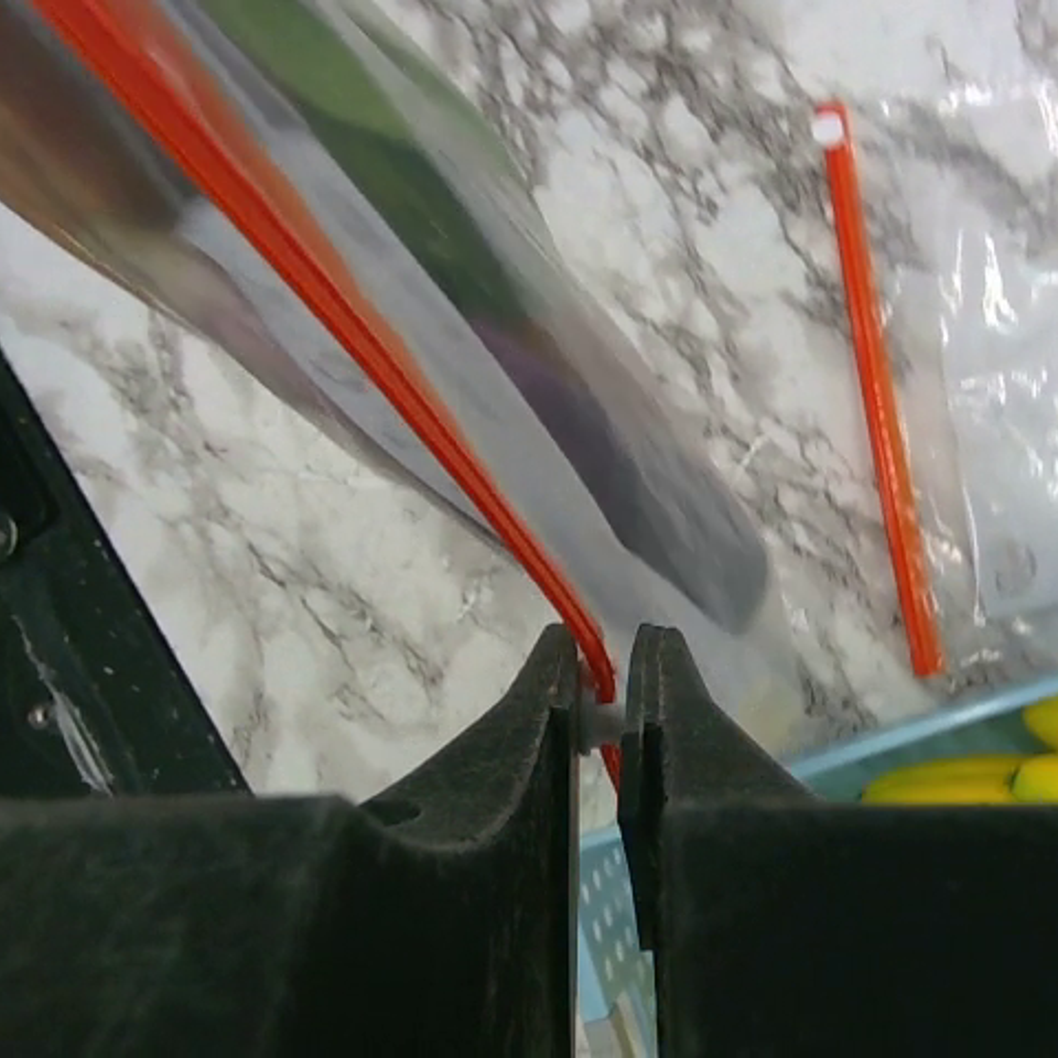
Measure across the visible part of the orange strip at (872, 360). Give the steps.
Actual span ≈ 27.1 cm
Edge pixels: (827, 105), (929, 673)
Span in pixels = √((929 − 827)² + (673 − 105)²) = 577 px
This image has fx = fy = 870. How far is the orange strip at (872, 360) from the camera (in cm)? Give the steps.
Distance from the camera = focal length × actual span ÷ span in pixels = 870 × 27.1 ÷ 577 = 40.9 cm
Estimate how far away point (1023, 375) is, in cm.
39.1
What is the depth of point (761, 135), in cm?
41.8
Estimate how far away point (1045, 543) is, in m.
0.384
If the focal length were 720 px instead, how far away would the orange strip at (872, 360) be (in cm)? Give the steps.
Distance from the camera = focal length × actual span ÷ span in pixels = 720 × 27.1 ÷ 577 = 33.8 cm
